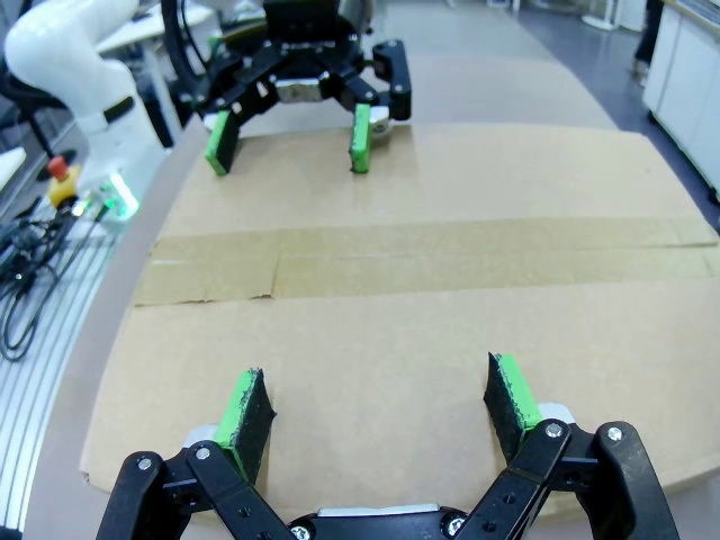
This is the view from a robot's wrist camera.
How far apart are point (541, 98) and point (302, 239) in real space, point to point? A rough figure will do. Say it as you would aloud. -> forty-eight centimetres
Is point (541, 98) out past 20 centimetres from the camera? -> yes
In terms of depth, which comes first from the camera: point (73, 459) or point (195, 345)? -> point (195, 345)
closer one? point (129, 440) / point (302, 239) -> point (129, 440)
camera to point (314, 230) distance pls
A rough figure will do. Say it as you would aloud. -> twenty-one centimetres
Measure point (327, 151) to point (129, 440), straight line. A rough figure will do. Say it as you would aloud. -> twenty-three centimetres
